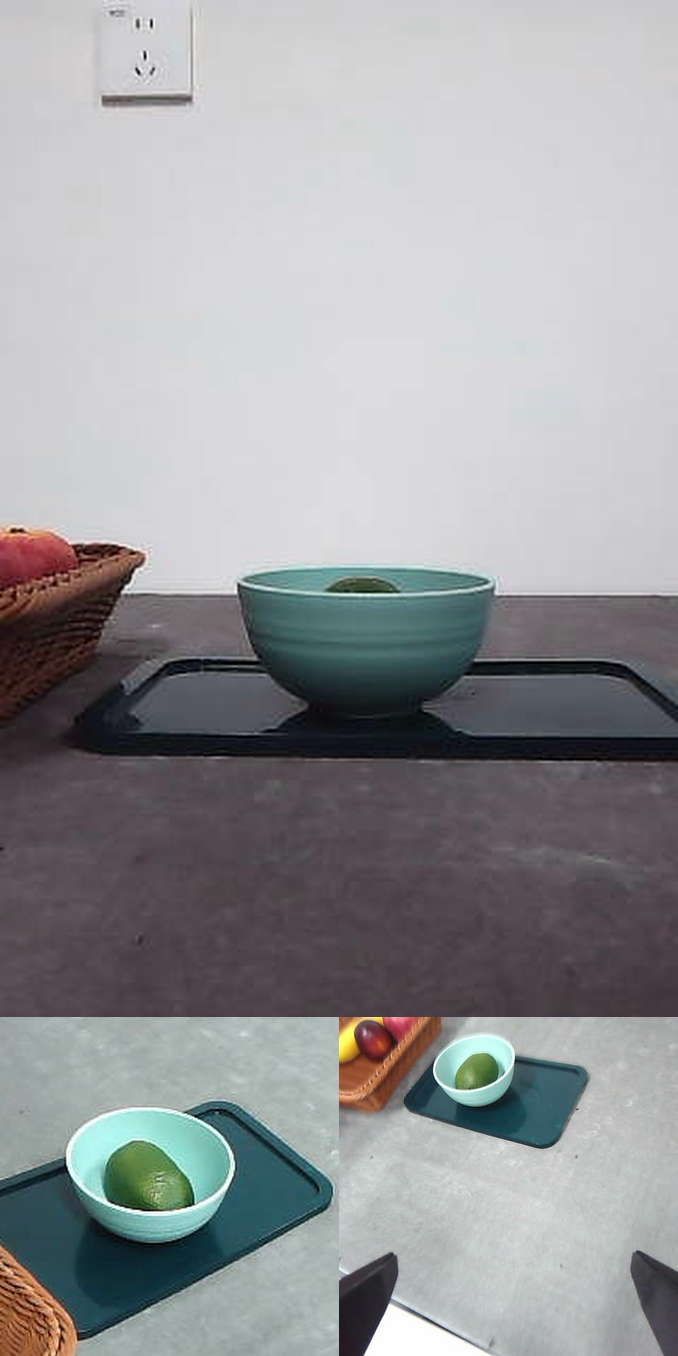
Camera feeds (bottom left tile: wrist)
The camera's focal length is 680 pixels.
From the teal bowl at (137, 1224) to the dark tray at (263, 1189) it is 137 millimeters.
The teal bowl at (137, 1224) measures 119 millimeters across.
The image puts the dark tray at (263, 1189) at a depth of 581 millimeters.
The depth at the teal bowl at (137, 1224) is 483 millimeters.
